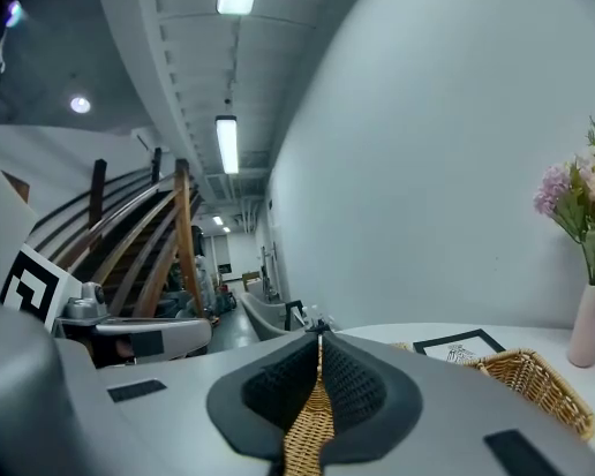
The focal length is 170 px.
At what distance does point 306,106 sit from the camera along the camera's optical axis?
1.211m

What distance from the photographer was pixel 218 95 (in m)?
1.533

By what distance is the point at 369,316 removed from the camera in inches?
29.72

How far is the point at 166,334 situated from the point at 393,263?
668 mm

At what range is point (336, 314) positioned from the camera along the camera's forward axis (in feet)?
3.634

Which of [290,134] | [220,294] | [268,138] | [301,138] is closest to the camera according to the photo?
[301,138]

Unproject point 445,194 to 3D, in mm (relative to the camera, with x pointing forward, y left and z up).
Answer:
(375, -400, 126)

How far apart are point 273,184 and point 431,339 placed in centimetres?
268.4

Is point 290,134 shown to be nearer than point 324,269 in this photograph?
No

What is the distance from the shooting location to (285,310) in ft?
3.694

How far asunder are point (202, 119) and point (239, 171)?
101.8 centimetres

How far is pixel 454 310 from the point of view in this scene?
35.6cm

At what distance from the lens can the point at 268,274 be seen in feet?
12.555

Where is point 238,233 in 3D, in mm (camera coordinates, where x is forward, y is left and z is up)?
(4590, 1570, 127)

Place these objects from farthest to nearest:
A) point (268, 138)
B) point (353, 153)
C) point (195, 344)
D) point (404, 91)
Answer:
point (268, 138), point (353, 153), point (404, 91), point (195, 344)

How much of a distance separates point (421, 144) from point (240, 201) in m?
3.999

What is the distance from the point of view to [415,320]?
49.6 cm

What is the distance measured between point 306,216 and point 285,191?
713 millimetres

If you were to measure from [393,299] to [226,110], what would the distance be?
2.421 m

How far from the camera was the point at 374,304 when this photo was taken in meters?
0.719

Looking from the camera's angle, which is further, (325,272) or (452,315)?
(325,272)

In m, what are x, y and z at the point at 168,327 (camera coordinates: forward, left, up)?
(0.122, 0.110, -0.073)

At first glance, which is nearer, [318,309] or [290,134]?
[318,309]
